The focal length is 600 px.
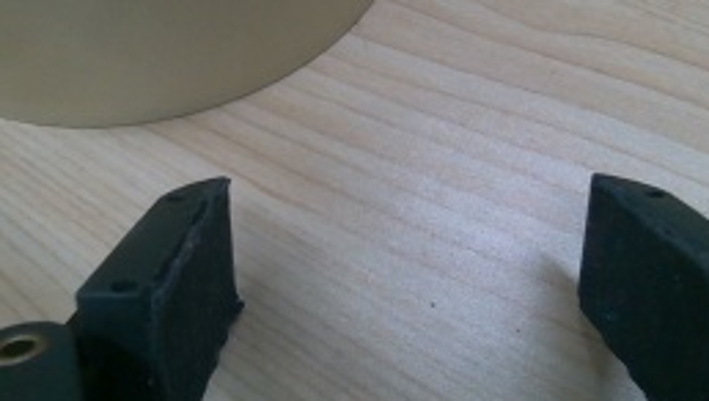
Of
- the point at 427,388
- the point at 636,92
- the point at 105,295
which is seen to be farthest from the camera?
the point at 636,92

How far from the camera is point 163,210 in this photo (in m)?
0.080

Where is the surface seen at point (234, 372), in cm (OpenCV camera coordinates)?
(-2.0, 2.9, 10.1)

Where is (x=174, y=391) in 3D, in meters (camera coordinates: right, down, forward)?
(-0.020, 0.021, 0.067)

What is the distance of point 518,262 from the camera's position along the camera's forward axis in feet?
0.362

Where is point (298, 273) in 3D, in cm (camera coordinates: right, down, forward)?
(-1.0, 1.3, 11.0)

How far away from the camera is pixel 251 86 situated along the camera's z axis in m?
0.126

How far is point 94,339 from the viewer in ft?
0.205

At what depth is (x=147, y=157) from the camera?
0.399 feet

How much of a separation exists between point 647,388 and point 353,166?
66 mm

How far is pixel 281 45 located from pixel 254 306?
0.053 metres

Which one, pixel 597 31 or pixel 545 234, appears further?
pixel 597 31

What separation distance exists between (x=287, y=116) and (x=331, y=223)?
2.7cm

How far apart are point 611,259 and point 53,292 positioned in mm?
93

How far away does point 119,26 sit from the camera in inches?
3.99

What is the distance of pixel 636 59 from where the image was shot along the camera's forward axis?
0.133 metres

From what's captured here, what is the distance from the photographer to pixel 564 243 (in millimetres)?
112

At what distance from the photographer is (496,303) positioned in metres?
0.107

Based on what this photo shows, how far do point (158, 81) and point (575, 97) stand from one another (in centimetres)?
8.7

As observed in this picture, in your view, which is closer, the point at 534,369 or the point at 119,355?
the point at 119,355

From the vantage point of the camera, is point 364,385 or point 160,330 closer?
point 160,330

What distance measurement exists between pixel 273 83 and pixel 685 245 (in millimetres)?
90

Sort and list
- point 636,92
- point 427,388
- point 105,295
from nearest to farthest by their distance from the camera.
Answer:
point 105,295 < point 427,388 < point 636,92
